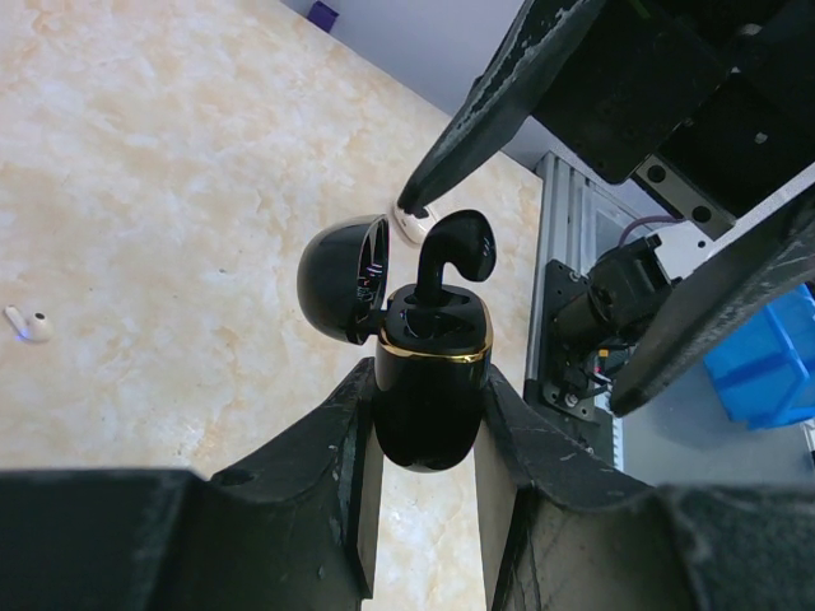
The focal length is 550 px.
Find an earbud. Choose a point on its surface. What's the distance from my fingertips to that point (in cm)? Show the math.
Where the fingertips would meet: pixel (426, 377), depth ≈ 14.9 cm
Earbud: pixel (460, 245), depth ≈ 13.3 cm
Ahead = object depth - fingertip depth = 13.3 - 14.9 = -1.6 cm
Right of the fingertips ≈ 0.8 cm
Down from the fingertips ≈ -3.4 cm
Straight-line distance = sqrt(ahead^2 + right^2 + down^2) = sqrt((-1.6)^2 + 0.8^2 + (-3.4)^2) = 3.8 cm
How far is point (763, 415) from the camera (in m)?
0.683
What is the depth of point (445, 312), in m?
0.126
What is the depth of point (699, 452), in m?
0.653
